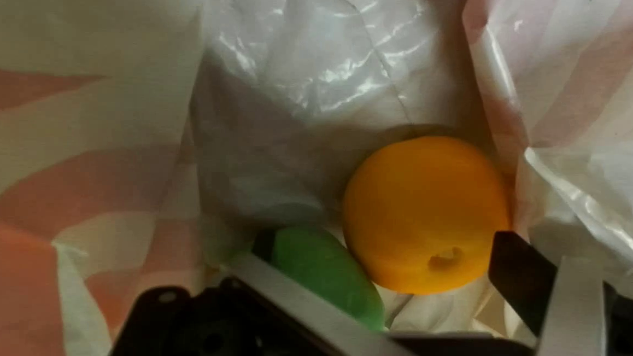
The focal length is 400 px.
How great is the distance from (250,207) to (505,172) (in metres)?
0.12

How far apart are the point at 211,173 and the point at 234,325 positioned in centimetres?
8.1

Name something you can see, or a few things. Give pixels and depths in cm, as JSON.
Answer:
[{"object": "orange plastic fruit", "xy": [422, 207], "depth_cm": 16.5}]

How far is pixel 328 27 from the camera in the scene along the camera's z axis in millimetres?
150

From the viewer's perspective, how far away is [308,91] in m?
0.16

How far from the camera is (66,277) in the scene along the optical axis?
17.1cm

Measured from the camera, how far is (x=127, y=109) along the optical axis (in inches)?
5.74

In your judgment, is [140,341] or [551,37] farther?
[551,37]

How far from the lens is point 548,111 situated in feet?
0.68

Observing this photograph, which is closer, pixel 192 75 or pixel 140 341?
pixel 140 341

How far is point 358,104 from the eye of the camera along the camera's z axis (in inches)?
6.69

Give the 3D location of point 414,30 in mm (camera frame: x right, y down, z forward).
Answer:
(39, -59, 162)

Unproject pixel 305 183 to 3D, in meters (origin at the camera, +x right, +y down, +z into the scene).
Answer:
(-0.005, 0.003, 0.190)

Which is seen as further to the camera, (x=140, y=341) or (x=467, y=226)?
(x=467, y=226)

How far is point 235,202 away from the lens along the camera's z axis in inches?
7.21

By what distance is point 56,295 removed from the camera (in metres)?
0.17

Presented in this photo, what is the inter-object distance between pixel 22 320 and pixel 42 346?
1.5cm

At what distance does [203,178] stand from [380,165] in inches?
3.04
